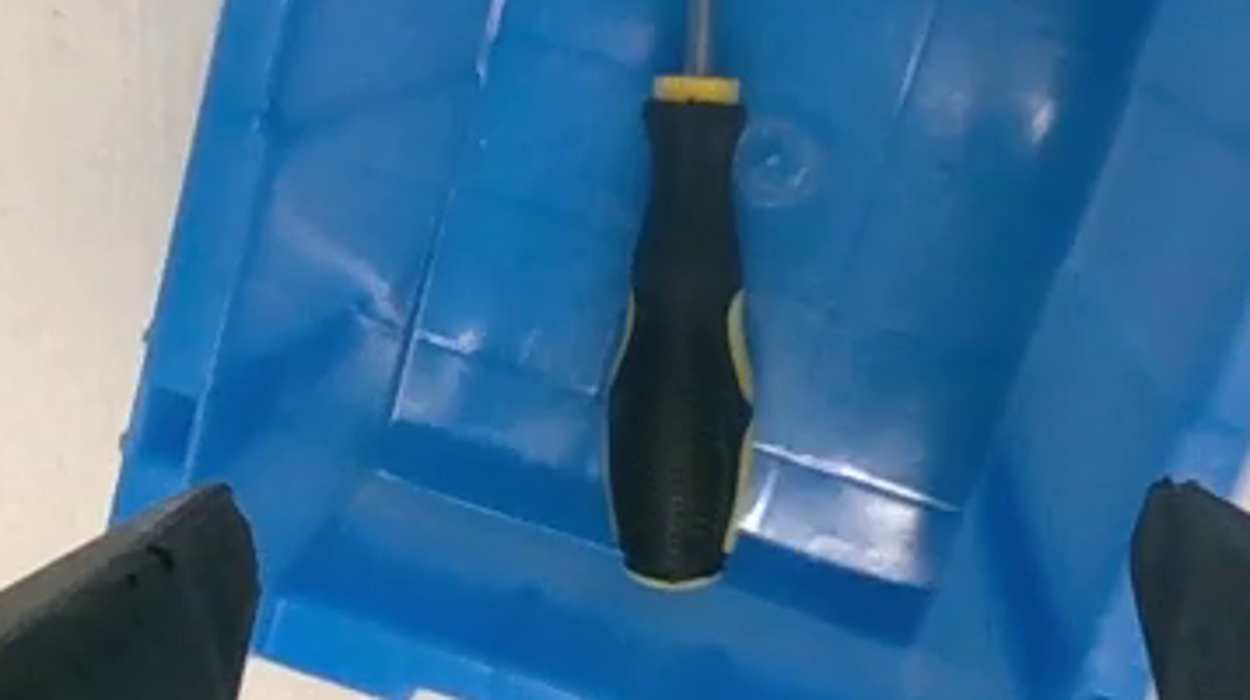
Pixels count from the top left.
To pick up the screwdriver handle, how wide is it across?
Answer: 2.3 centimeters
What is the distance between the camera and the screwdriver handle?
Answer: 29.9 centimeters
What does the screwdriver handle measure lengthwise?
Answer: 10.1 centimeters
